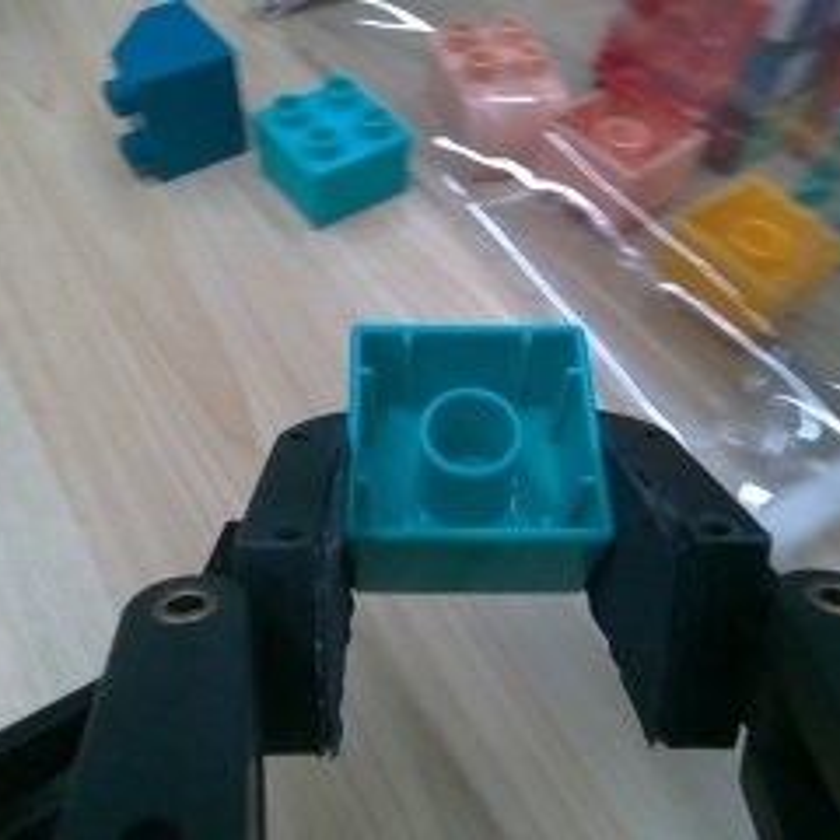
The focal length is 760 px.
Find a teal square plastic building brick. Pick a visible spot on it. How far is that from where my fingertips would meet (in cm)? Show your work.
Where the fingertips would meet: pixel (464, 465), depth ~ 11.2 cm
Teal square plastic building brick: pixel (474, 498), depth ~ 9.1 cm
Forward = object depth - fingertip depth = 9.1 - 11.2 = -2.1 cm
Right of the fingertips ~ -0.1 cm
Down from the fingertips ~ 0.3 cm
Distance = sqrt(forward**2 + right**2 + down**2) = sqrt((-2.1)**2 + (-0.1)**2 + 0.3**2) = 2.1 cm
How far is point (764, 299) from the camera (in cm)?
18.0
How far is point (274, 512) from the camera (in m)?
0.077
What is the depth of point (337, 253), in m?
0.204
